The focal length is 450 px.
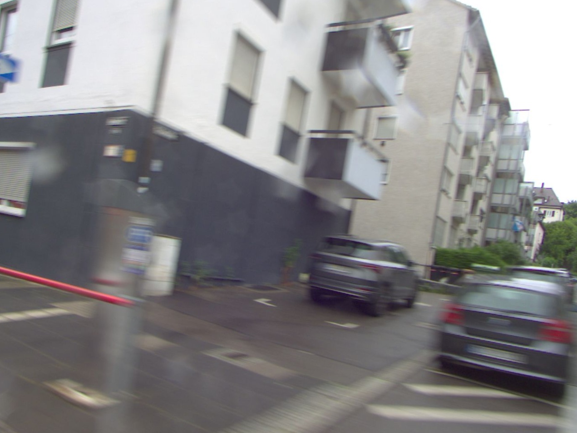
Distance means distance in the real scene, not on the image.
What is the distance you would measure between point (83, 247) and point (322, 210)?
7970 mm

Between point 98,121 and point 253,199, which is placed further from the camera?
point 253,199

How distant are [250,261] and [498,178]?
3727 cm

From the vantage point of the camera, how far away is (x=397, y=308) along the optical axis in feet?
39.1

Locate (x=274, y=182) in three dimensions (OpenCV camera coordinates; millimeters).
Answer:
(-373, -840, 11766)

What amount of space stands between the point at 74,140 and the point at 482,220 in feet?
104

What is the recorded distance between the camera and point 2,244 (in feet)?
30.4

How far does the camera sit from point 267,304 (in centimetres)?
943

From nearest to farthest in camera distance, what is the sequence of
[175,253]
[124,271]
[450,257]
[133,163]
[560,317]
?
[124,271]
[560,317]
[133,163]
[175,253]
[450,257]

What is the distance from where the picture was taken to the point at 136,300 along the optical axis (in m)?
3.61

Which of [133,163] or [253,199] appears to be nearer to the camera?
[133,163]

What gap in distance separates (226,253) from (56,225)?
3657 mm

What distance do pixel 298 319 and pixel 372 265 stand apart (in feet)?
6.73

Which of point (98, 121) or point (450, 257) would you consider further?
point (450, 257)

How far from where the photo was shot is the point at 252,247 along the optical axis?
11177mm

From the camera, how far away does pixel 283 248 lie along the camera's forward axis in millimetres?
12396

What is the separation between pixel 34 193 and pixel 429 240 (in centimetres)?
2146

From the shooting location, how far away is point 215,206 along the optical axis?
9.76 m

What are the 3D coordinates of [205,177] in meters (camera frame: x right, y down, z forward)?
(-1.76, -0.78, 9.37)

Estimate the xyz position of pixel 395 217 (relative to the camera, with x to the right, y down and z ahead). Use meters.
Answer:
(6.20, 0.08, 27.02)

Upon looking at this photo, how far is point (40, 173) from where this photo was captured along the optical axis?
892 cm

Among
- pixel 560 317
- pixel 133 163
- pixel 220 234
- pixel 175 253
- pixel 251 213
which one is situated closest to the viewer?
pixel 560 317

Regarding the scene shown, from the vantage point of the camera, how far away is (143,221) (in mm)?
3681
